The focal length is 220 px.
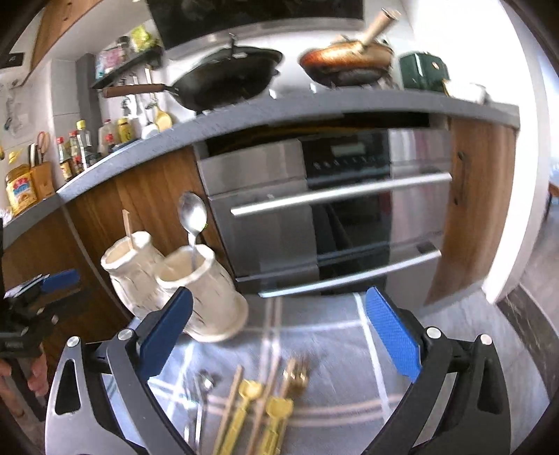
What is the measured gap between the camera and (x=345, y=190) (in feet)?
1.255

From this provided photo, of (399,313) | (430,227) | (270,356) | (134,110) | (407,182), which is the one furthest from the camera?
(134,110)

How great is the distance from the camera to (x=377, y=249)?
50.1 cm

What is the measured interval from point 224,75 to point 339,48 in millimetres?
321

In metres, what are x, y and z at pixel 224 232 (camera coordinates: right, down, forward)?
(-0.113, 0.006, 0.461)

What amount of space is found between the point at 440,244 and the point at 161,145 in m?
0.743

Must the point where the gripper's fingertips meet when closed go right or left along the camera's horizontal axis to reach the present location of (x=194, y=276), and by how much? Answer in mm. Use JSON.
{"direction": "left", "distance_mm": 90}

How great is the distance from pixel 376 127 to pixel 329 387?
0.529 metres

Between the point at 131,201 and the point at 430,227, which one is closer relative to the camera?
the point at 131,201

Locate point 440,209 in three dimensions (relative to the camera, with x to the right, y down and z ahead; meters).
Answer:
(0.434, -0.053, 0.450)

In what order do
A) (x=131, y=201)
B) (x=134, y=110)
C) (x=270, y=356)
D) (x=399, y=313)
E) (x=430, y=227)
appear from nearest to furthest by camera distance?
(x=399, y=313)
(x=270, y=356)
(x=131, y=201)
(x=430, y=227)
(x=134, y=110)

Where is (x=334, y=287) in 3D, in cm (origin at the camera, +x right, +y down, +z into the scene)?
(13.5, 13.6, 48.0)

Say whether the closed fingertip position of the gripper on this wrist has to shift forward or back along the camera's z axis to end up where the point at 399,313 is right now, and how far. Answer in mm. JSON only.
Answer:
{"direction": "back", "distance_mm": 52}

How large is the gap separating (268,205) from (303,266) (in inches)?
7.67

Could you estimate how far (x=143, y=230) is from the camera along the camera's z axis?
1.476ft

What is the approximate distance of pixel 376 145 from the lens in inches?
15.11

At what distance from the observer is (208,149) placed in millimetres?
416

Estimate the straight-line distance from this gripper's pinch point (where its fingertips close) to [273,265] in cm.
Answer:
38.2

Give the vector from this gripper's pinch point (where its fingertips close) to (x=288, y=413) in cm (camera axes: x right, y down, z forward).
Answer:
(1.0, 14.5, 2.5)

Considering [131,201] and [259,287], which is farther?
[259,287]

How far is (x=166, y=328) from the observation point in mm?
77

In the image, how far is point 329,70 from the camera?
1.600 ft

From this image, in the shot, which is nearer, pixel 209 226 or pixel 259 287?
pixel 209 226

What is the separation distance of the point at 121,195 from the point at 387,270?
2.176ft

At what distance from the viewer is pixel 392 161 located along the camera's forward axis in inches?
15.68

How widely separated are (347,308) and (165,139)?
1.364 ft

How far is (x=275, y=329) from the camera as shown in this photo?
0.273 m
